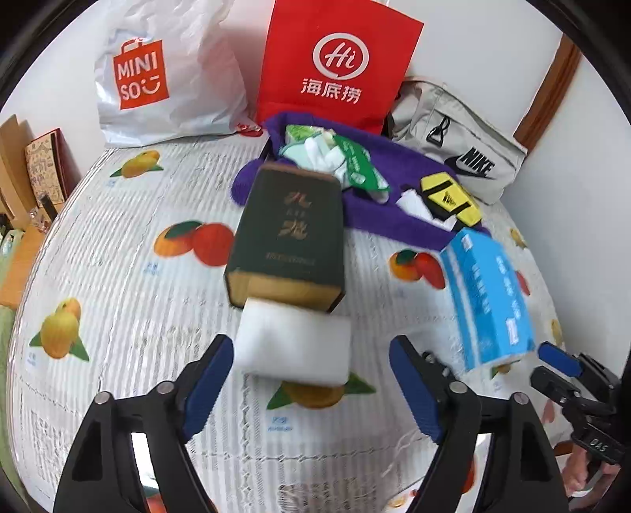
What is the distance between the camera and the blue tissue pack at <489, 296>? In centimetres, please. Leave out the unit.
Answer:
19.8
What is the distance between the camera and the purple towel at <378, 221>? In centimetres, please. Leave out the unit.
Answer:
25.8
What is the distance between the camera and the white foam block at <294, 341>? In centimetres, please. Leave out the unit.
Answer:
16.0
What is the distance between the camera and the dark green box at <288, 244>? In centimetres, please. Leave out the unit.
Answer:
15.9
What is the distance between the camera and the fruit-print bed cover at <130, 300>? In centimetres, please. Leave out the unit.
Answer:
16.9
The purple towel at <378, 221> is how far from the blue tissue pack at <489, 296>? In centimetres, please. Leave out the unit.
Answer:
14.7
